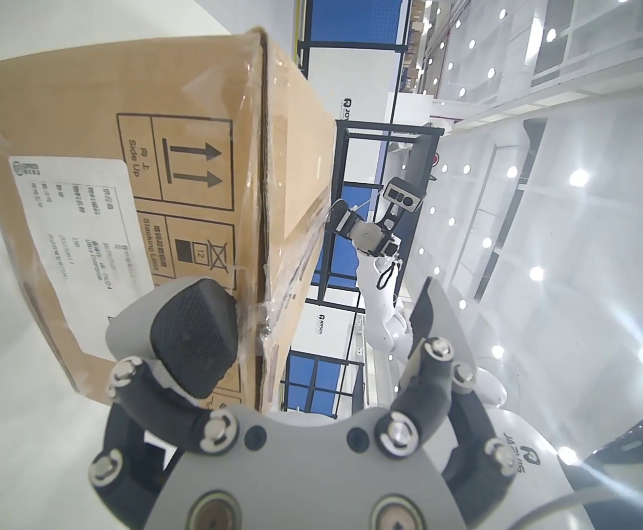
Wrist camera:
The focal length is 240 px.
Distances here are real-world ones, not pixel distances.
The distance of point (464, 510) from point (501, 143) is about 6.00 meters.
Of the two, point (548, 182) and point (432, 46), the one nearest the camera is point (548, 182).
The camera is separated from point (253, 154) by 0.08 meters.
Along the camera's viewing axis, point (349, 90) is 2.55 meters out.
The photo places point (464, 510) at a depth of 0.05 meters.
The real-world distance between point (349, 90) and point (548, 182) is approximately 3.40 meters.
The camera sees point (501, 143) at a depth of 4.24 meters.
